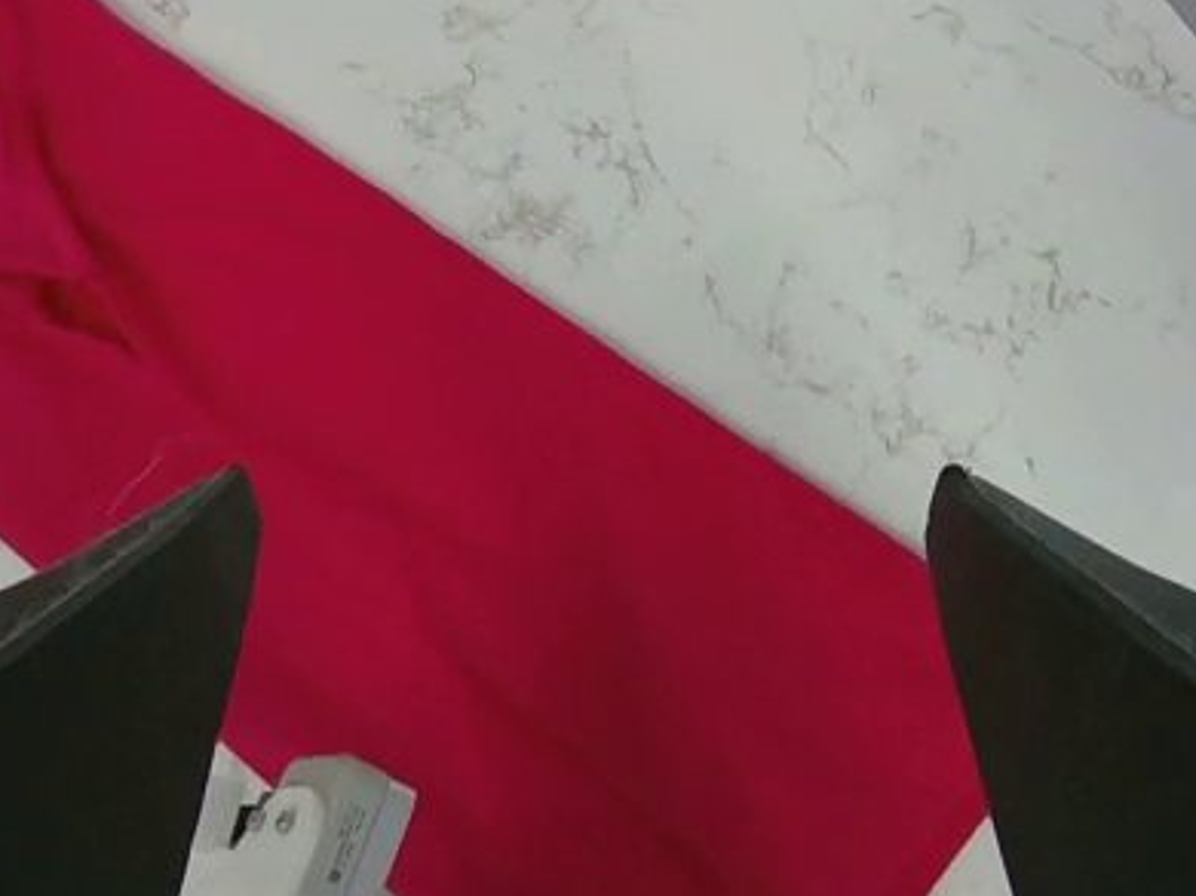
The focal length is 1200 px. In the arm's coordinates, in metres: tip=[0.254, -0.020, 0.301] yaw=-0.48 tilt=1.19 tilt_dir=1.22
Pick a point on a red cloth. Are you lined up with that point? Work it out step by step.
Red cloth: pixel (651, 673)
Spot straight below the gripper: (849, 636)
Gap right in the image: about -0.070 m
Gap up in the image: about -0.011 m
Image right, in the arm's axes = (cos(yaw), sin(yaw)) = (cos(-0.48), sin(-0.48)) = (0.887, -0.462)
Image up, in the arm's axes = (-sin(yaw), cos(yaw)) = (0.462, 0.887)
Move = gap right * image right + gap up * image up = -0.070 * (0.887, -0.462) + (-0.011) * (0.462, 0.887) = (-0.067, 0.023) m
Target = tip + move = (0.254, -0.020) + (-0.067, 0.023) = (0.187, 0.003) m
Distance to move = sqrt((-0.067)^2 + 0.023^2) = 0.071 m
Lined up (within 0.02 m)? 0.071 >= 0.02, so no
